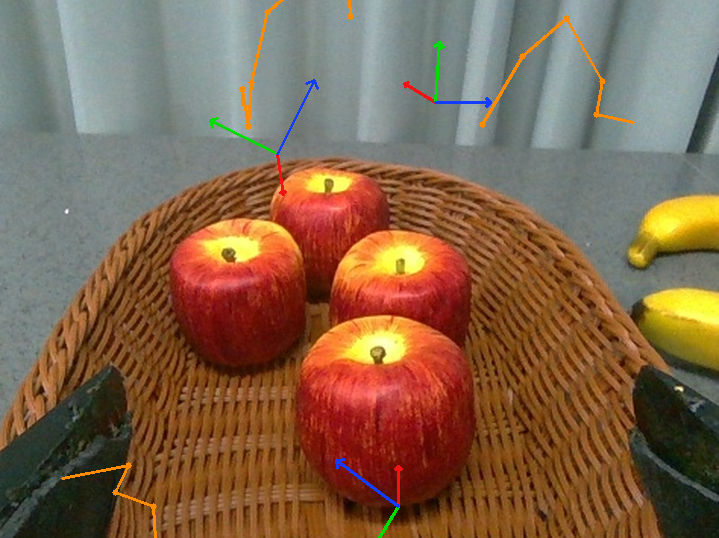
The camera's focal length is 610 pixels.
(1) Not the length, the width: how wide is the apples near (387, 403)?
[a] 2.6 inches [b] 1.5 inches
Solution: a
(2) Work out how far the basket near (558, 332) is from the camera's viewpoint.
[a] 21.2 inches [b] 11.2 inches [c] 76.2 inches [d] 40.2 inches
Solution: b
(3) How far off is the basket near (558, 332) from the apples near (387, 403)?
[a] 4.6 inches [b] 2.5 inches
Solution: a
